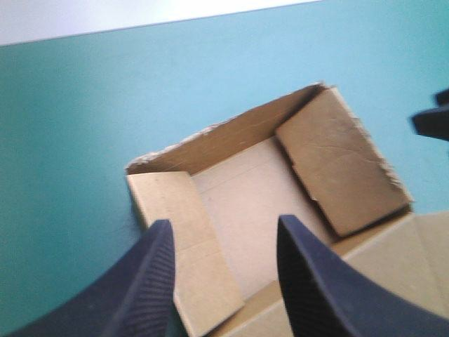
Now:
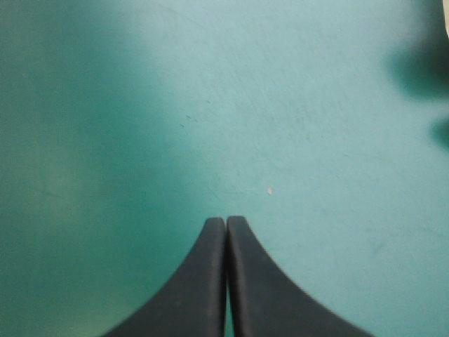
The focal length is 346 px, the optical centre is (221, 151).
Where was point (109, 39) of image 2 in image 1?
[31, 211]
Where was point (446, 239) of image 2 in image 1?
out of view
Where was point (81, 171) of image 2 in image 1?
out of view
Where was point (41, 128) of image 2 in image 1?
out of view
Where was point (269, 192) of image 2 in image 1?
out of view
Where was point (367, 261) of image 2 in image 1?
out of view
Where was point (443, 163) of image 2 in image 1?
out of view
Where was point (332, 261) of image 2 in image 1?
out of view
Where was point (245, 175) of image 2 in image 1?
out of view
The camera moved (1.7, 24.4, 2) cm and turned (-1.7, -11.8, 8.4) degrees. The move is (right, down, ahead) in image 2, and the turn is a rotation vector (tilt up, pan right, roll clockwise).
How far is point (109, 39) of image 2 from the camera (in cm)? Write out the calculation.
Same point in image 1: (31, 211)
Lens distortion: small
Corrected for the turn = (31, 211) rotated by (1.7, 11.8, -8.4) degrees = (125, 216)
Shift in y = 216 - 39 = 177 px
Pixels from centre = 216 - 151 = 65 px
Depth = (focal length * move down - pixels from centre * move ahead) / shift = (346 * 24.4 - 65 * 2) / 177 = (8442.4 - 130) / 177 = 8312.4 / 177 = 47.0 cm
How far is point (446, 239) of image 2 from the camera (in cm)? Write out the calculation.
Same point in image 1: out of view, so can't triangulate
Depth by eye ≈ 31.7 cm
